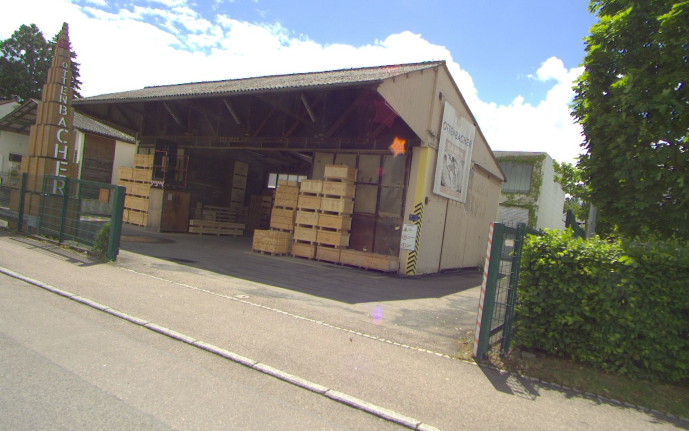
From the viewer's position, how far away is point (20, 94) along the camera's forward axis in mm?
59666

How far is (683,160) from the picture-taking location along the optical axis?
614cm

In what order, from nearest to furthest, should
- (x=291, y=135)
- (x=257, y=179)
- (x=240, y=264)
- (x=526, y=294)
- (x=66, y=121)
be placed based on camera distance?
(x=526, y=294) → (x=240, y=264) → (x=66, y=121) → (x=291, y=135) → (x=257, y=179)

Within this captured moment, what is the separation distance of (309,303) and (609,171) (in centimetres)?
570

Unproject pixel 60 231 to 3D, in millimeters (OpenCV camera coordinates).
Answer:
(-8926, 516, 14008)

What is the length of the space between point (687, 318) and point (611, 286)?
87cm

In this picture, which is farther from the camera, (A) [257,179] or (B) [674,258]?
(A) [257,179]

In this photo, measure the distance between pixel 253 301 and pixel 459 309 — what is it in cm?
440

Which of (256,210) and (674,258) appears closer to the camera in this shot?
(674,258)

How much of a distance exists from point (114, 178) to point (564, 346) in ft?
95.5

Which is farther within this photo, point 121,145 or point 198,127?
point 121,145

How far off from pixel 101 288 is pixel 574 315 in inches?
297

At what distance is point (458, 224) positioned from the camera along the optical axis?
1777 cm

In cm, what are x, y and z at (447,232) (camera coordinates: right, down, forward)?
(409, 66, 1667)

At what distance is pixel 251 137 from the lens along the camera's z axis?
19.9 m

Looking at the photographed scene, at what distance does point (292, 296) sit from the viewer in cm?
844

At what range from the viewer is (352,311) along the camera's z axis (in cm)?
771

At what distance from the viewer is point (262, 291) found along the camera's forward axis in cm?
878

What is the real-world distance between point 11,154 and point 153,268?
32177 millimetres

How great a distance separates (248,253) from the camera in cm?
1626

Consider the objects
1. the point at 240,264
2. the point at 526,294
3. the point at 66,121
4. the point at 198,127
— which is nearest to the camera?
the point at 526,294

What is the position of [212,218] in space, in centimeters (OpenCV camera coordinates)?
(-759, 18, 2505)

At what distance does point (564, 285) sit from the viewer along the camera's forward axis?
5.34m
